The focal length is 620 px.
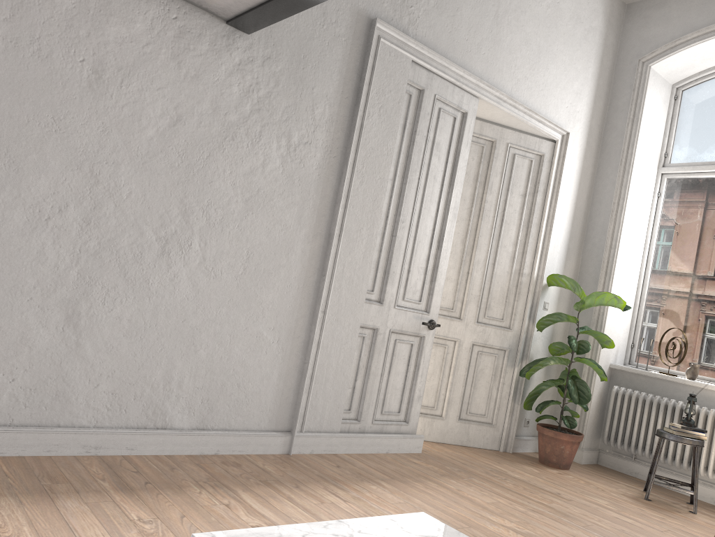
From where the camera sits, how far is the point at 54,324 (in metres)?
3.08

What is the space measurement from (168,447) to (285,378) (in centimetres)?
83

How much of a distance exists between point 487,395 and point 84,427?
134 inches

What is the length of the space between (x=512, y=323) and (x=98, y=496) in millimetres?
3790

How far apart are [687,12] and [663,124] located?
3.28 feet

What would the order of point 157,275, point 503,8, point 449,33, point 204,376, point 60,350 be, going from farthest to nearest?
point 503,8
point 449,33
point 204,376
point 157,275
point 60,350

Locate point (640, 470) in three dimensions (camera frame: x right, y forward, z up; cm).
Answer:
(250, 546, -174)

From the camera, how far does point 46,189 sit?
301cm

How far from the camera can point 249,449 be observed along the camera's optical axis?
3815mm

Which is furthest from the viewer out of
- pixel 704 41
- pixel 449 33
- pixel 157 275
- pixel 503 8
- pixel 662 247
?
pixel 662 247

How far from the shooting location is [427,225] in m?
4.71

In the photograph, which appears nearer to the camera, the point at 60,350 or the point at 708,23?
the point at 60,350

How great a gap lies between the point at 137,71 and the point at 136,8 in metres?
0.32

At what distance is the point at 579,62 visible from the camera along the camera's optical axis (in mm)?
5702

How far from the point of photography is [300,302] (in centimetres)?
399

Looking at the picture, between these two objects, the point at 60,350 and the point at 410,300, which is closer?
the point at 60,350

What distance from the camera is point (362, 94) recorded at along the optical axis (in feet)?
13.4

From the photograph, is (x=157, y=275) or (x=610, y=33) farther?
(x=610, y=33)

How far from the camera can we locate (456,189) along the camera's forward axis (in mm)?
4844

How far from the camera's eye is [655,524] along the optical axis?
4032 mm

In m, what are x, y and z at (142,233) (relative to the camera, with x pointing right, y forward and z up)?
(-1.15, 3.32, 0.21)

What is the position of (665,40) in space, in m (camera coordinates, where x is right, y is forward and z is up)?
(2.85, 5.73, 2.16)

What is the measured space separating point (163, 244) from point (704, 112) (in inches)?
203
